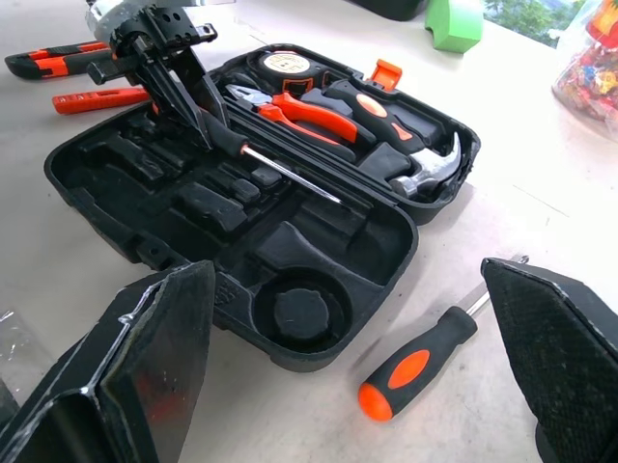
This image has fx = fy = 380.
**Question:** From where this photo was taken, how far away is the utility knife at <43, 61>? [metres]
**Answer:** 0.334 metres

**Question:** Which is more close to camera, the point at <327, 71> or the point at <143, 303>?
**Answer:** The point at <143, 303>

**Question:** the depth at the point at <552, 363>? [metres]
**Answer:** 0.072 metres

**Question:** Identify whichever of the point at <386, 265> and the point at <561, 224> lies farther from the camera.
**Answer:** The point at <561, 224>

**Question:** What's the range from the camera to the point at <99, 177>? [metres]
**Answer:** 0.265 metres

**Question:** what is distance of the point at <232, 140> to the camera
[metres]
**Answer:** 0.282 metres

